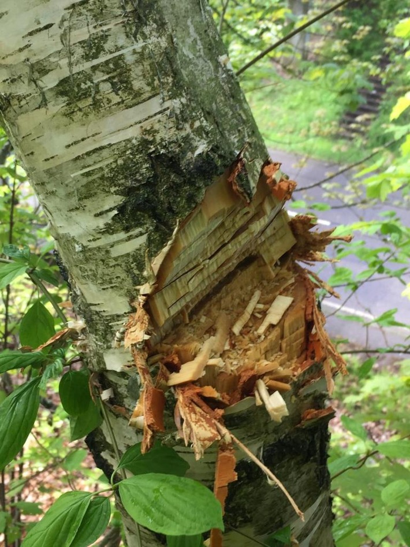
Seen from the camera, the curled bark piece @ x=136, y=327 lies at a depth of 19.4 in.
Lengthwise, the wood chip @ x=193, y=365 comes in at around 2.3 in.
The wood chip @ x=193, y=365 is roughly 0.7 in across.
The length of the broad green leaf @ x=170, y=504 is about 3.2 in.
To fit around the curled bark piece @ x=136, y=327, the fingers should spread 0.7 in.
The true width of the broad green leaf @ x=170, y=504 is 1.8 in.
